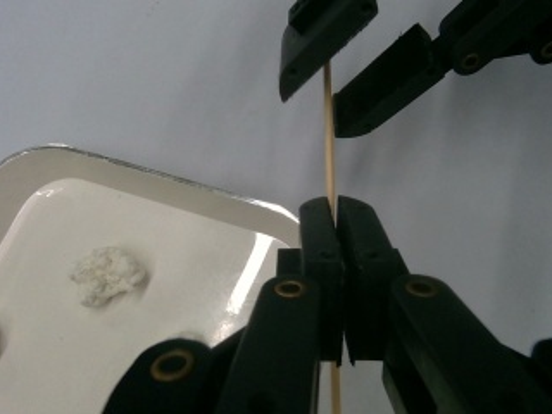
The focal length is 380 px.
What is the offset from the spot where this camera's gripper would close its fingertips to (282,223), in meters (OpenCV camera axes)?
(-0.012, -0.001, 0.034)

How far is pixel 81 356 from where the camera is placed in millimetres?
149

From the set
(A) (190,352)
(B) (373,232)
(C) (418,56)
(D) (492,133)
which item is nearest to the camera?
(A) (190,352)

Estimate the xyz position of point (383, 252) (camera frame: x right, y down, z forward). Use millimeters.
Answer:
(23, 10, 78)

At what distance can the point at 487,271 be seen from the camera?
0.479ft

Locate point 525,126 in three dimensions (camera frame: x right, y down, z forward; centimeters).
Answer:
(11.3, -3.6, 16.4)

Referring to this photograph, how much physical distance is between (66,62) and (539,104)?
0.774ft

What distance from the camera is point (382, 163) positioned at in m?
0.165

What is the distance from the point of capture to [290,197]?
16.5cm

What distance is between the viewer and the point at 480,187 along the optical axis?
0.157 m

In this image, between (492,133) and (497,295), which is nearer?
(497,295)

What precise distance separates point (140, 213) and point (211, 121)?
5.4cm

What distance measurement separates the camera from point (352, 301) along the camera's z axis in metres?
0.078

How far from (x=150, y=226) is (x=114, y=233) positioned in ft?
0.052

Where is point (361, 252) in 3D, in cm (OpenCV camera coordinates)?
(1.8, 1.0, 7.8)

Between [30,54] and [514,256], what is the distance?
25.6 cm

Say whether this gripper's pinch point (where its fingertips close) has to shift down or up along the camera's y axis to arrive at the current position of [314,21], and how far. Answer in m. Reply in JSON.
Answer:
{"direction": "up", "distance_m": 0.062}

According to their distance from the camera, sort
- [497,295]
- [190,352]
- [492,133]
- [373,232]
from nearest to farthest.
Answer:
[190,352]
[373,232]
[497,295]
[492,133]

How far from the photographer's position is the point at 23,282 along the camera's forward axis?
0.161 m

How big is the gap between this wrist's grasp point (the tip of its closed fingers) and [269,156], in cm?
6.9

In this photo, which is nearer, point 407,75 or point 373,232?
point 373,232

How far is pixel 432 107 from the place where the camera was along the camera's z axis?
0.562 feet

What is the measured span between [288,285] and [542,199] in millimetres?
138

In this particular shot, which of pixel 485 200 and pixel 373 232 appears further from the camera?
pixel 485 200

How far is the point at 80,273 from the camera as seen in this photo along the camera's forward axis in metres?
0.147

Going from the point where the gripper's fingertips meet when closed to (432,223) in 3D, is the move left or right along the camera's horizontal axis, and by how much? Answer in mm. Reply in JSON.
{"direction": "right", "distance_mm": 51}

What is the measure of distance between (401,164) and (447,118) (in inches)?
1.29
